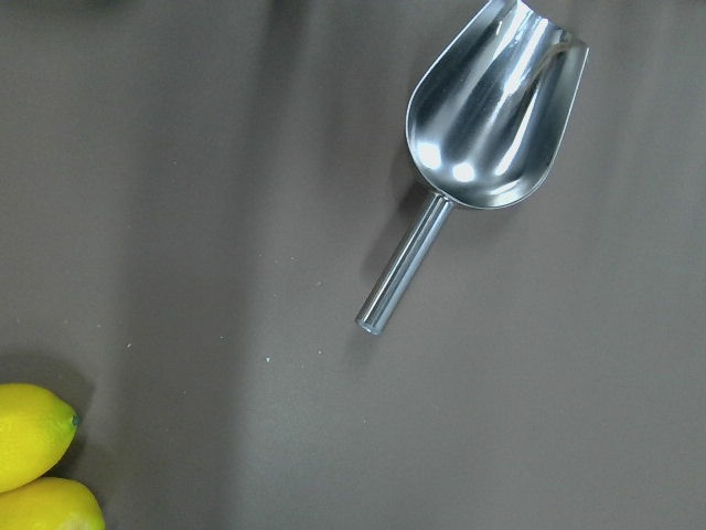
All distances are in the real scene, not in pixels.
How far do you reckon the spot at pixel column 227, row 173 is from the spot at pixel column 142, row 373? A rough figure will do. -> Straight-line distance, the spot at pixel column 227, row 173 to the spot at pixel column 142, row 373: 6 in.
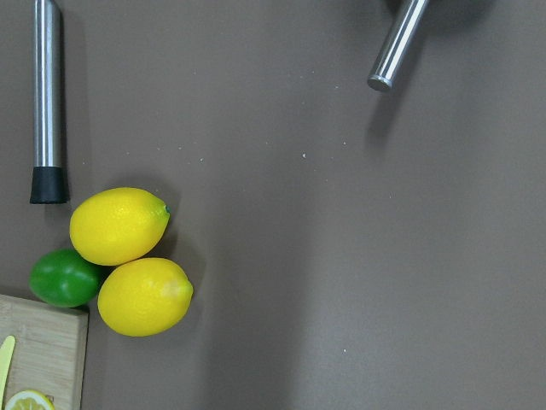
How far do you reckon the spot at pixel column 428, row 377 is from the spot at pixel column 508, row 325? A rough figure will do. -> Straight-line distance, the spot at pixel column 428, row 377 to the spot at pixel column 508, row 325: 3 in.
